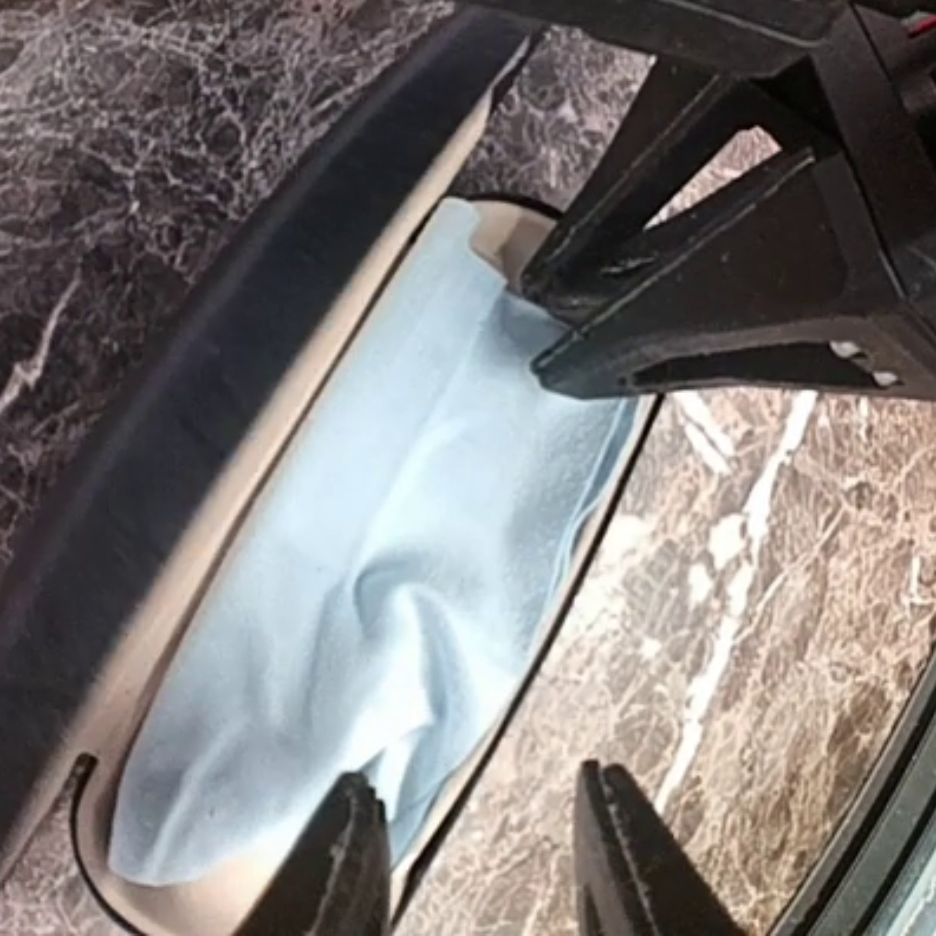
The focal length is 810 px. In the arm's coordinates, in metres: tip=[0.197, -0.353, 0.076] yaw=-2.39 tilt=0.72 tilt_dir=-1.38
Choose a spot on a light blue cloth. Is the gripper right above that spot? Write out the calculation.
Light blue cloth: at (367, 629)
Spot straight below the gripper: (365, 716)
Error right in the picture ≈ 0.001 m
Error up in the picture ≈ 0.016 m
Picture right, in the arm's axes = (cos(yaw), sin(yaw)) = (cos(-2.39), sin(-2.39)) = (-0.731, -0.683)
Picture up, in the arm's axes = (-sin(yaw), cos(yaw)) = (0.683, -0.731)
Move = error right × picture right + error up × picture up = 0.001 × (-0.731, -0.683) + 0.016 × (0.683, -0.731) = (0.010, -0.012) m
Goal = tip + move = (0.197, -0.353) + (0.010, -0.012) = (0.207, -0.365) m
Distance to move = √(0.010² + (-0.012)²) = 0.016 m
Lined up (within 0.02 m)? 0.016 < 0.02, so yes
